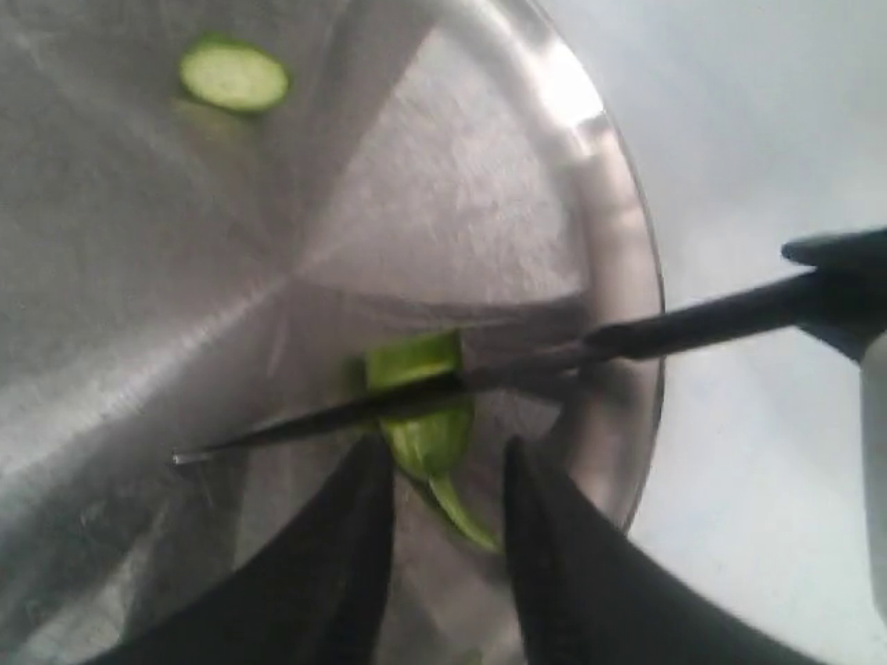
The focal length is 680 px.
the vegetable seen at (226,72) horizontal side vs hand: Left
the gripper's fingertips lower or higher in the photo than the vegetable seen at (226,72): Lower
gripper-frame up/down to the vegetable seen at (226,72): 6.5 cm up
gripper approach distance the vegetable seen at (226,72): 8.0 cm
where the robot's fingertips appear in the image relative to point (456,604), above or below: Above
